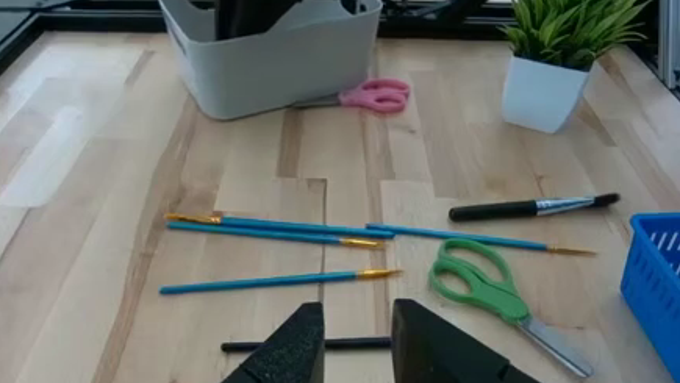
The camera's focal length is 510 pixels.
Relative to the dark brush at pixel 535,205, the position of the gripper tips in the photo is lower.
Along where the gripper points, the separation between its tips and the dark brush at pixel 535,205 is 28 cm.
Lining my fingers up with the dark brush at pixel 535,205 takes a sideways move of 16 cm to the right.
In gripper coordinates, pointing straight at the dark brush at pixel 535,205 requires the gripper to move down.
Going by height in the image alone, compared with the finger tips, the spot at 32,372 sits lower.
